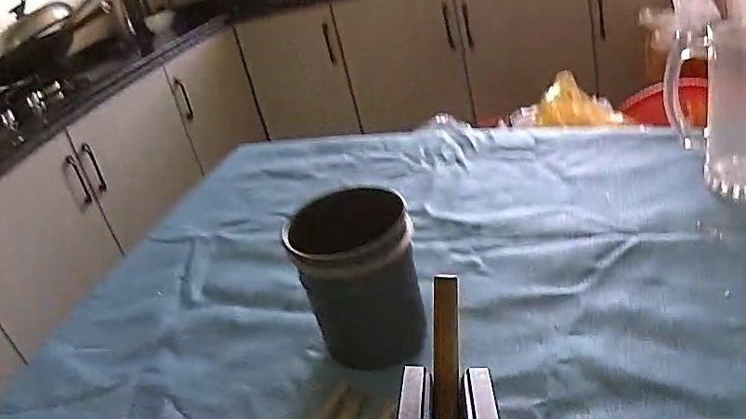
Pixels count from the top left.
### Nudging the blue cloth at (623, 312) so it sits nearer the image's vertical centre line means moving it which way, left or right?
Left.

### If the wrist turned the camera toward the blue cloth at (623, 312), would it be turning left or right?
Right.

